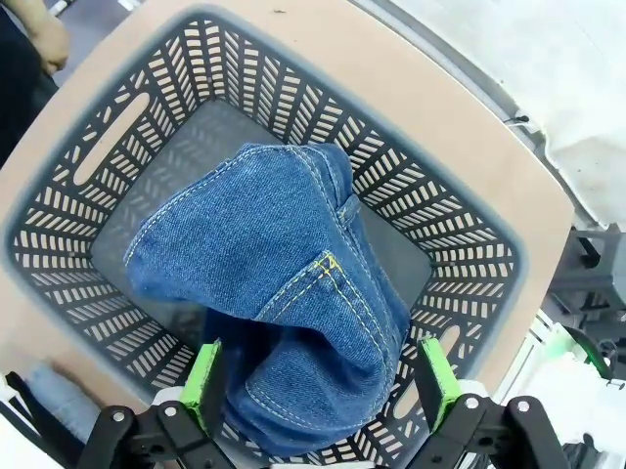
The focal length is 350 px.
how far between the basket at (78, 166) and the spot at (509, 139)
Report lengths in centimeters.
44.7 cm
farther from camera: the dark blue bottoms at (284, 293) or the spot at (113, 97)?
the spot at (113, 97)
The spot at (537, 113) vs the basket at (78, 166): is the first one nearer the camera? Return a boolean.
false
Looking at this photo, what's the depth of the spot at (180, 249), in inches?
6.0 in
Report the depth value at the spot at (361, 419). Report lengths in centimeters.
18.5 cm
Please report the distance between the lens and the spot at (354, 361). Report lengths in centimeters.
15.6 cm
